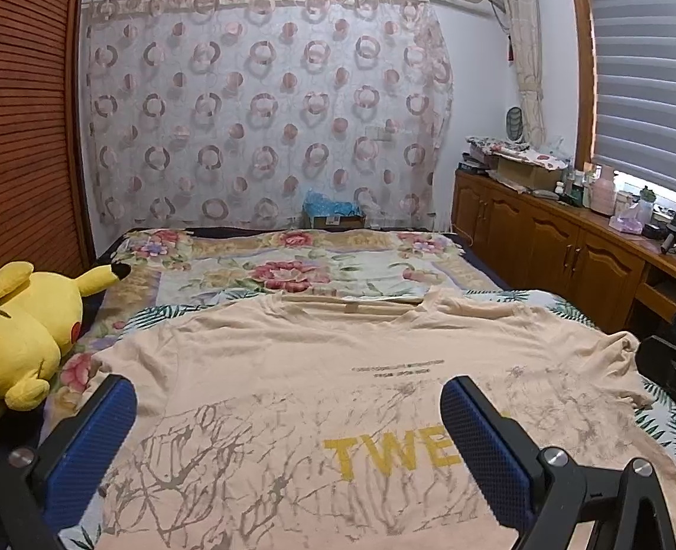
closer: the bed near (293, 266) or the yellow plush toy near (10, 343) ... The yellow plush toy
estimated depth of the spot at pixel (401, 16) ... 1810 mm
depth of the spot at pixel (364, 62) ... 1910 mm
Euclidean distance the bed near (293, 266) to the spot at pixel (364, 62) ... 1429 mm
